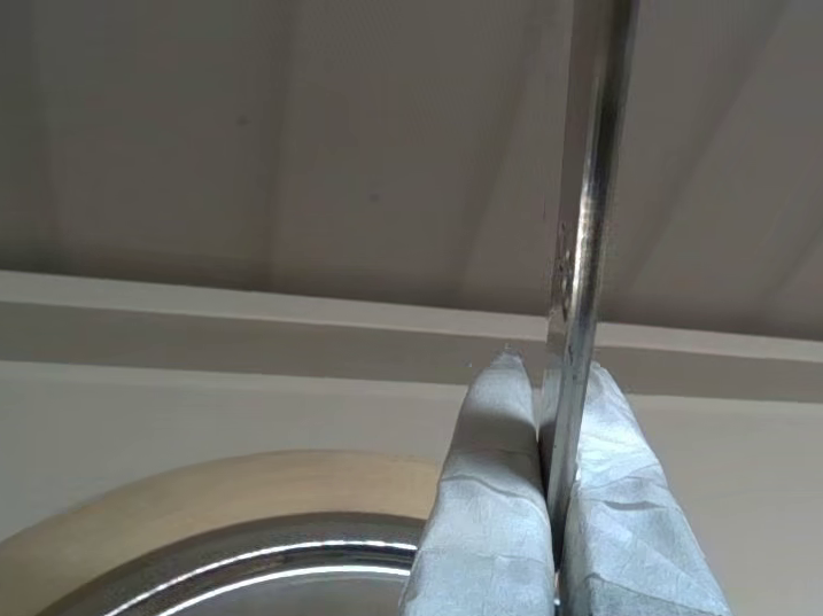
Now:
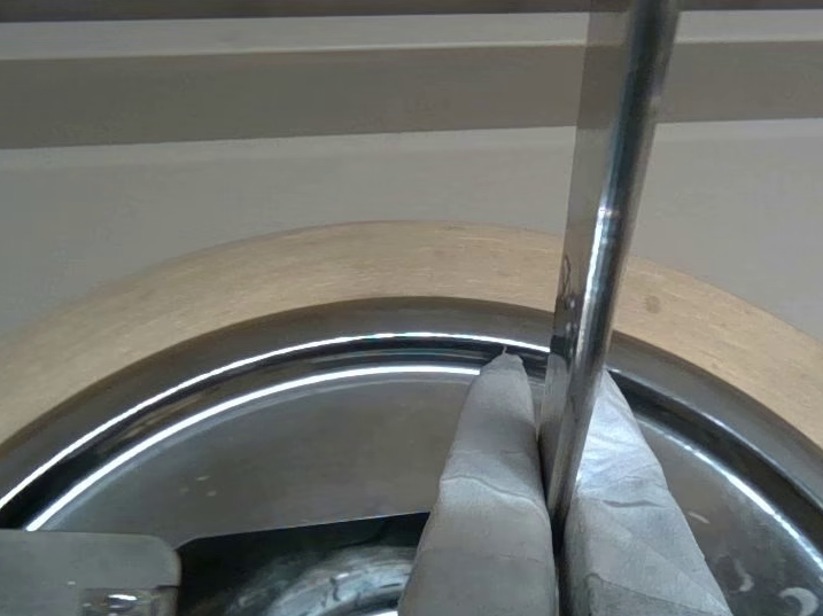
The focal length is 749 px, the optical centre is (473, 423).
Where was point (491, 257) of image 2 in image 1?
[433, 485]
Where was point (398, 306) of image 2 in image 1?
[361, 519]
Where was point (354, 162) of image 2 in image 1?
[326, 396]
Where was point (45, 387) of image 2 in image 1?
[72, 568]
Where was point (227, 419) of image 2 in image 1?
[219, 604]
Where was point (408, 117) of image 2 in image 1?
[370, 366]
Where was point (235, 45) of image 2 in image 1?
[251, 306]
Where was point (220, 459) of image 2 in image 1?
out of view
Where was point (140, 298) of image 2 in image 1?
[155, 498]
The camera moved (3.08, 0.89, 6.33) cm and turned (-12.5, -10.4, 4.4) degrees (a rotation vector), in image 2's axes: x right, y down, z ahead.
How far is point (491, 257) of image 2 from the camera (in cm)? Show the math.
In image 1: (433, 485)
Lens distortion: small
Corrected for the turn = (433, 485) rotated by (12.5, 10.4, -4.4) degrees = (569, 318)
Parallax in x = 569 − 491 = 78 px
Pixels from centre = 569 − 473 = 96 px
Depth = (focal length × move right − pixels from centre × move ahead) / parallax = (749 × 3.08 − 96 × 6.33) / 78 = (2306.92 − 607.68) / 78 = 1699.24 / 78 = 21.8 cm
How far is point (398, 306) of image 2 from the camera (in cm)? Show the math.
In image 1: (361, 519)
Lens distortion: small
Corrected for the turn = (361, 519) rotated by (12.5, 10.4, -4.4) degrees = (500, 357)
Parallax in x = 500 − 398 = 102 px
Pixels from centre = 500 − 473 = 27 px
Depth = (focal length × move right − pixels from centre × move ahead) / parallax = (749 × 3.08 − 27 × 6.33) / 102 = (2306.92 − 170.91) / 102 = 2136.01 / 102 = 20.9 cm
